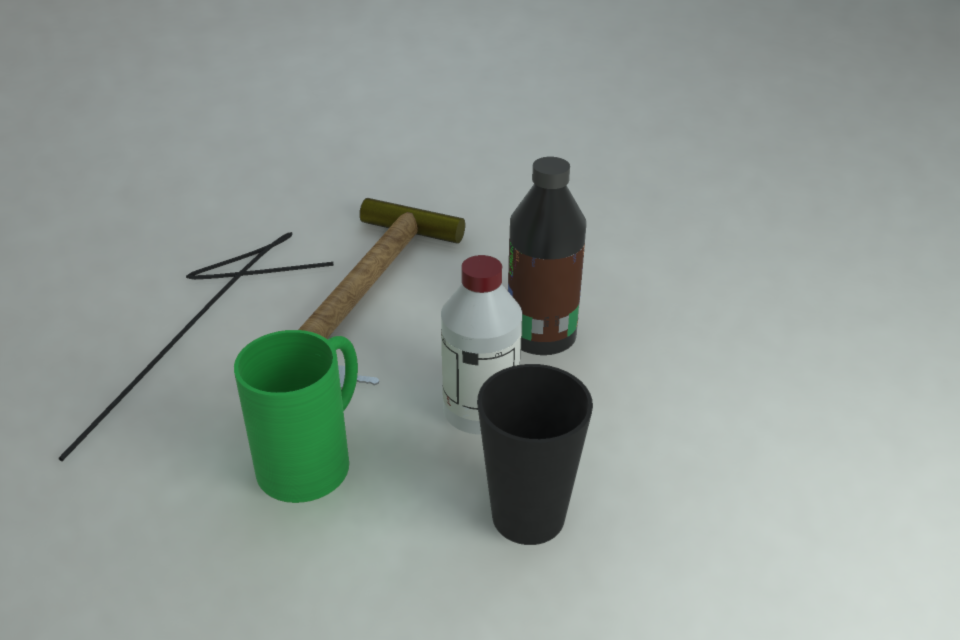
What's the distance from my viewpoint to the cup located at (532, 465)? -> 591 mm
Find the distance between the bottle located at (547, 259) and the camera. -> 756 mm
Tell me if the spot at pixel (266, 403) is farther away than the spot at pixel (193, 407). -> No
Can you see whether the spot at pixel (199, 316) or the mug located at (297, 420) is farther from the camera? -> The spot at pixel (199, 316)
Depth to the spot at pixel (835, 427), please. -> 748 mm
